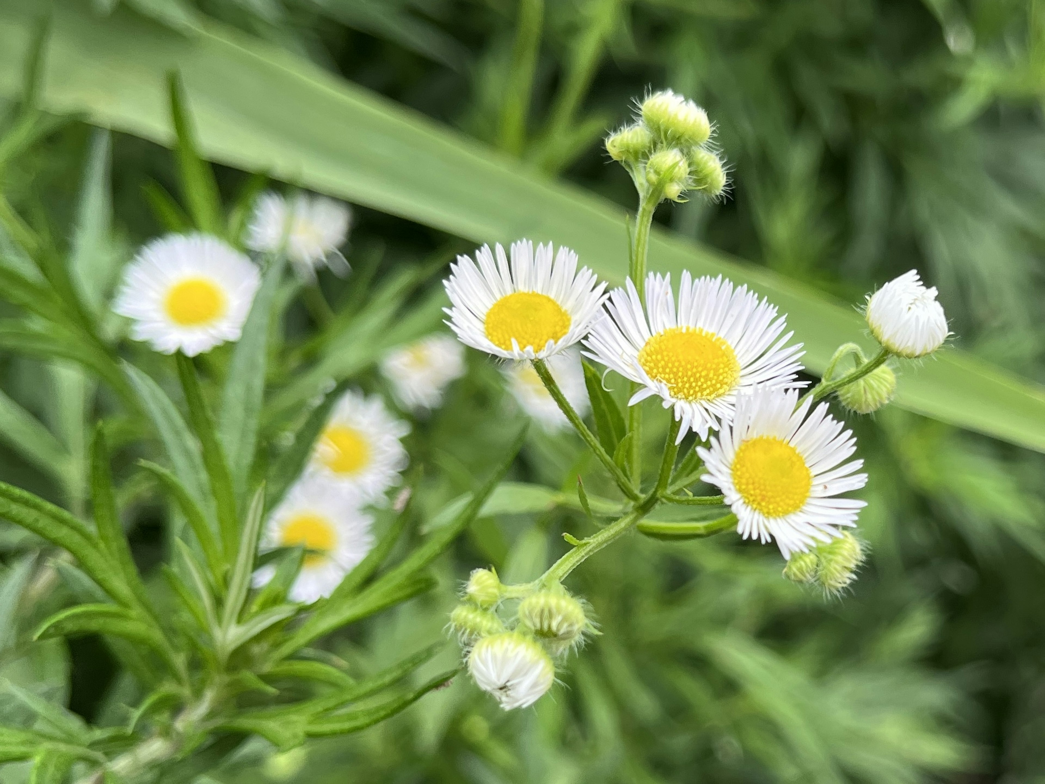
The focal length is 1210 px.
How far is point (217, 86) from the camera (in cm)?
15.5
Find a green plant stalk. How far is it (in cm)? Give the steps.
Location: (641, 287)
Endpoints: (634, 484), (645, 189)
Apparent size = sqrt((645 - 634)^2 + (484 - 189)^2) = 295 px
True size: about 2.3 cm
Distance from the camera = focal length * true size / apparent size = 1210 * 2.3 / 295 = 9.4 cm
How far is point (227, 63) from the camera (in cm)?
15.4
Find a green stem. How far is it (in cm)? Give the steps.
Location: (583, 430)
Endpoints: (533, 361), (635, 500)
Apparent size = sqrt((635 - 533)^2 + (500 - 361)^2) = 172 px
True size: about 1.3 cm
Distance from the camera = focal length * true size / apparent size = 1210 * 1.3 / 172 = 9.1 cm
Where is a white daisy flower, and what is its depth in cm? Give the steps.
Location: (695, 347)
Endpoints: (593, 330), (799, 364)
Apparent size = sqrt((799 - 593)^2 + (364 - 330)^2) = 209 px
True size: about 1.6 cm
Distance from the camera = focal length * true size / apparent size = 1210 * 1.6 / 209 = 9.3 cm
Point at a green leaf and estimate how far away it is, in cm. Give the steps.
Location: (248, 382)
Endpoints: (237, 496), (273, 258)
Apparent size = sqrt((273 - 237)^2 + (496 - 258)^2) = 241 px
True size: about 2.3 cm
Distance from the camera = focal length * true size / apparent size = 1210 * 2.3 / 241 = 11.5 cm
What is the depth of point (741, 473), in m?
0.089
